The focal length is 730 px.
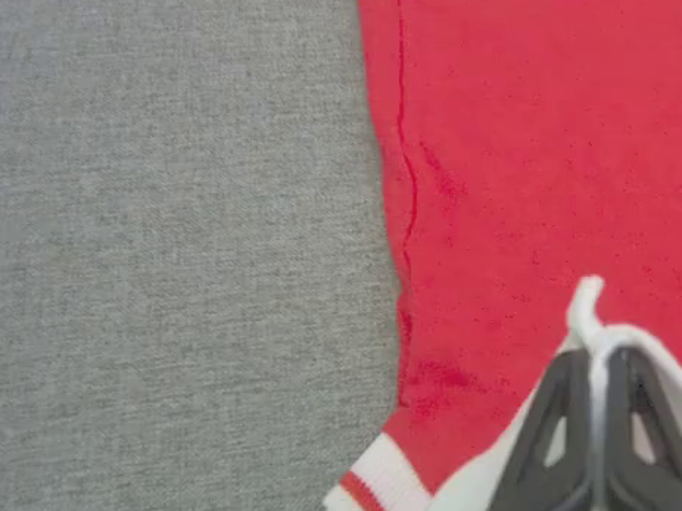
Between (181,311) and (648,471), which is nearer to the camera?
(648,471)

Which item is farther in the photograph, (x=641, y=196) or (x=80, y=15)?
(x=80, y=15)

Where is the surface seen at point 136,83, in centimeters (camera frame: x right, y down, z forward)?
(-5.4, -4.7, 23.2)

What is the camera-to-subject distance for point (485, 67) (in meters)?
0.222

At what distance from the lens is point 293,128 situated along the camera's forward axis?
217 millimetres

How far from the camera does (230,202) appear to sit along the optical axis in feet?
0.679

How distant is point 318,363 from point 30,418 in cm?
6.3

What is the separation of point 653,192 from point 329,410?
10.6 cm

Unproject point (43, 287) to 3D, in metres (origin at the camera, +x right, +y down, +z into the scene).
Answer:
(-0.068, 0.009, 0.201)

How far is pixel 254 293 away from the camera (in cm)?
19.2

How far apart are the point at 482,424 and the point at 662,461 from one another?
0.084 m

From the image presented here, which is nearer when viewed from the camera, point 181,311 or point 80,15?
point 181,311

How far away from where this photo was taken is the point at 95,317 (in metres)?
0.195

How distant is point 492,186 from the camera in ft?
0.650

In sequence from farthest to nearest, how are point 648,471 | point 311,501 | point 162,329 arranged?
point 162,329, point 311,501, point 648,471

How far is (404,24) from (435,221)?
0.246 ft

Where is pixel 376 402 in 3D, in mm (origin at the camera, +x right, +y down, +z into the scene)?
(8, 35, 174)

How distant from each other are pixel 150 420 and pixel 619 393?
0.122 metres

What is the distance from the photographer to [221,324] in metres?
0.189

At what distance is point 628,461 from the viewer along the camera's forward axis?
7.5 cm

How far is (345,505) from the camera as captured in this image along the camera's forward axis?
0.156m

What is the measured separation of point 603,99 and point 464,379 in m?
0.102

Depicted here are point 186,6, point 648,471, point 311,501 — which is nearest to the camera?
point 648,471
